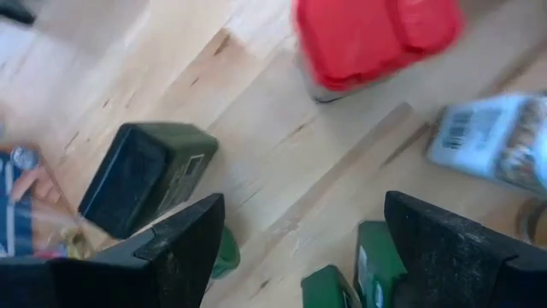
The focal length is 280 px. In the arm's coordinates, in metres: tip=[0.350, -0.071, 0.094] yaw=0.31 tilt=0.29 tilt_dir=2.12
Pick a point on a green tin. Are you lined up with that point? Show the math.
Green tin: at (146, 174)
Spot straight below the gripper: (299, 173)
Offset right in the image ≈ -0.075 m
Offset up in the image ≈ 0.008 m
Image right, in the arm's axes = (cos(yaw), sin(yaw)) = (cos(0.31), sin(0.31)) = (0.952, 0.305)
Image up, in the arm's axes = (-sin(yaw), cos(yaw)) = (-0.305, 0.952)
Move = offset right × image right + offset up × image up = -0.075 × (0.952, 0.305) + 0.008 × (-0.305, 0.952) = (-0.074, -0.015) m
Goal = tip + move = (0.350, -0.071) + (-0.074, -0.015) = (0.276, -0.086) m
Length of the move = √((-0.074)² + (-0.015)²) = 0.076 m
Lined up (within 0.02 m)? 0.076 ≥ 0.02, so no
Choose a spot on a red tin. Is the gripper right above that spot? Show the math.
Red tin: at (375, 34)
Spot straight below the gripper: (299, 173)
Offset right in the image ≈ 0.031 m
Offset up in the image ≈ 0.070 m
Image right, in the arm's axes = (cos(yaw), sin(yaw)) = (cos(0.31), sin(0.31)) = (0.952, 0.305)
Image up, in the arm's axes = (-sin(yaw), cos(yaw)) = (-0.305, 0.952)
Move = offset right × image right + offset up × image up = 0.031 × (0.952, 0.305) + 0.070 × (-0.305, 0.952) = (0.008, 0.076) m
Goal = tip + move = (0.350, -0.071) + (0.008, 0.076) = (0.358, 0.005) m
Length of the move = √(0.008² + 0.076²) = 0.076 m
Lined up (within 0.02 m)? 0.076 ≥ 0.02, so no
